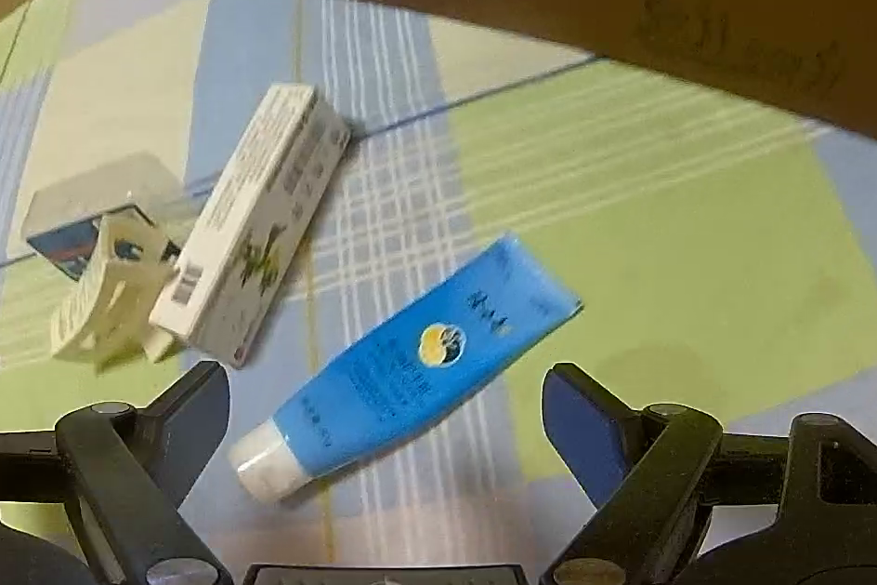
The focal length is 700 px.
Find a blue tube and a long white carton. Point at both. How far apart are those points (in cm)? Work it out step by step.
Blue tube: pixel (425, 366), depth ≈ 25.7 cm
Long white carton: pixel (253, 232), depth ≈ 29.2 cm
Gap across the image ≈ 8.7 cm
Depth gap = 29.2 - 25.7 = 3.5 cm
Total distance = sqrt(gap across the image^2 + depth gap^2) = sqrt(8.7^2 + 3.5^2) = 9.4 cm
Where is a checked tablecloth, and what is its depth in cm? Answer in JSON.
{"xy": [666, 236], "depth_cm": 25.6}
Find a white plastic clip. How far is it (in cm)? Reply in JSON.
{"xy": [109, 301], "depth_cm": 28.5}
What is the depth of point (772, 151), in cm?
25.5
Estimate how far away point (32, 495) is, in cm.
8.1
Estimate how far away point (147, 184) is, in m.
0.31
